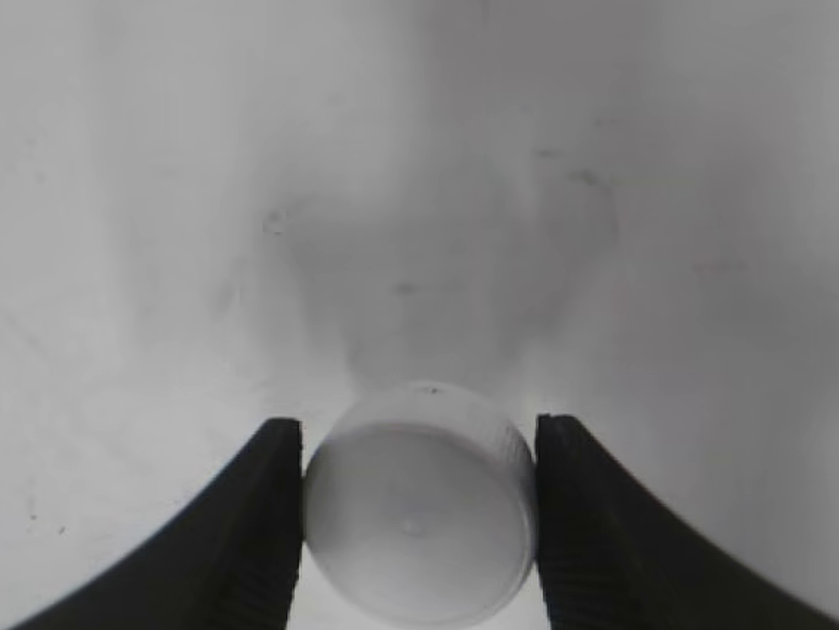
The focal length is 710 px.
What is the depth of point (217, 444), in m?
0.150
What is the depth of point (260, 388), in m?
0.146
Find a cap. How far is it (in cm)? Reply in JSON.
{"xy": [418, 516], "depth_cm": 11.3}
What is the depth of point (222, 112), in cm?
13.2
